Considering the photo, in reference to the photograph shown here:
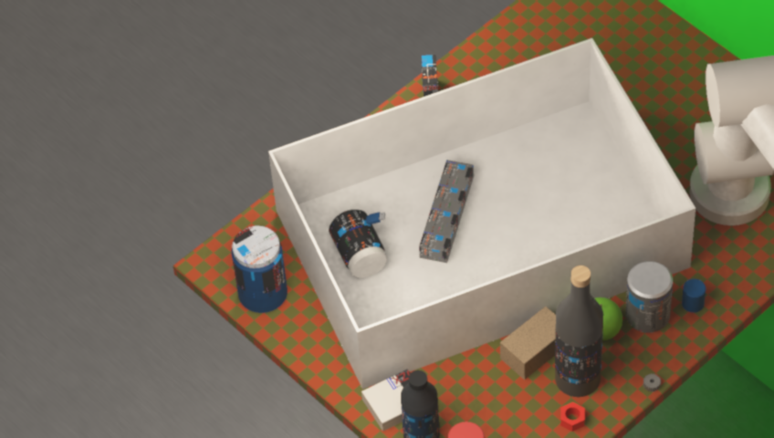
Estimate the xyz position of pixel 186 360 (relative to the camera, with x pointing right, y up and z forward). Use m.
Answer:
(-0.421, -0.298, 5.391)

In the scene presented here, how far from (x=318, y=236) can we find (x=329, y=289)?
0.752 ft

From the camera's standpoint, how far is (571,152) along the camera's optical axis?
177.31 inches

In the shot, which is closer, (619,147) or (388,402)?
(388,402)

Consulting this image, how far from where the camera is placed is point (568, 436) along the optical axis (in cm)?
416.7

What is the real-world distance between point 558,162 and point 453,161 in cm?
18.7

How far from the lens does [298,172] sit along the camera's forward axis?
4.39m

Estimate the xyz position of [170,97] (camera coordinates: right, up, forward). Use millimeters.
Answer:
(-491, 276, 5813)

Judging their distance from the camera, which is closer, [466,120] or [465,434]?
[465,434]

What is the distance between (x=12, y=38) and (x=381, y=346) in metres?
2.07

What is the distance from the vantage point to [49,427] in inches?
209.03

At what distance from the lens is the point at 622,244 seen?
4212 mm

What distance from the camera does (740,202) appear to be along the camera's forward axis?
172.64 inches

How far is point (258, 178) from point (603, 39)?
4.063 ft

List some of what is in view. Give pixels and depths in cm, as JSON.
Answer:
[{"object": "can", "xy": [649, 297], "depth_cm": 419.1}, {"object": "bottle", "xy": [420, 407], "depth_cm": 406.7}]

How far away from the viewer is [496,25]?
4688 millimetres

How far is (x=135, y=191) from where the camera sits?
566.0 cm
